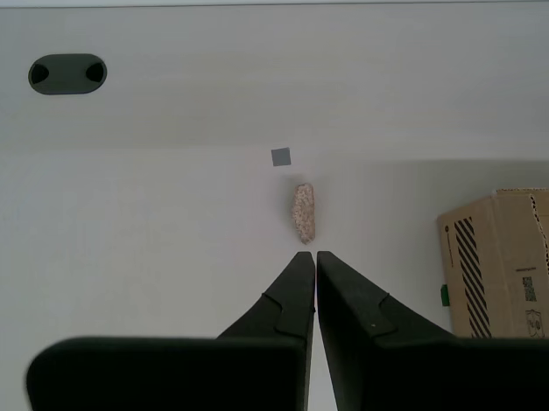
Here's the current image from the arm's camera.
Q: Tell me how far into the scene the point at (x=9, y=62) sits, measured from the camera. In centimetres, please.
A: Approximately 45.6 cm
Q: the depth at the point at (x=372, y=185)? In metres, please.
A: Approximately 0.430 m
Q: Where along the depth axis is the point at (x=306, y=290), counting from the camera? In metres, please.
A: Approximately 0.076 m
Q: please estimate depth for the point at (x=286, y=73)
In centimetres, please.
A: Approximately 46.1 cm
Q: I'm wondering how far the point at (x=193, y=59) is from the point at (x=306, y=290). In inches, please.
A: Approximately 18.0 in
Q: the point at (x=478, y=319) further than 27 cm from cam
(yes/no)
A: Yes
